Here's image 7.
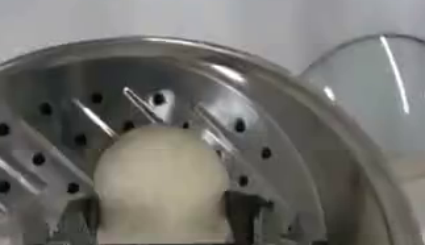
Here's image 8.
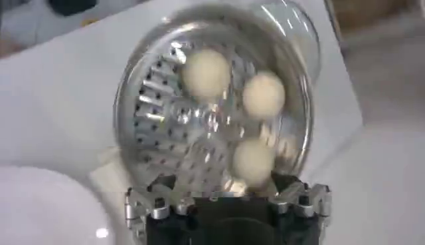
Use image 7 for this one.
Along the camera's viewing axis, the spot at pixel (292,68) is 0.45 meters out.
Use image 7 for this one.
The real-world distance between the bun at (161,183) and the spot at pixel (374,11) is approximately 0.37 meters.
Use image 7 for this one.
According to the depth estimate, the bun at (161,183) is 0.20 meters from the camera.
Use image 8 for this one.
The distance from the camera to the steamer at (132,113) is 0.30 meters.
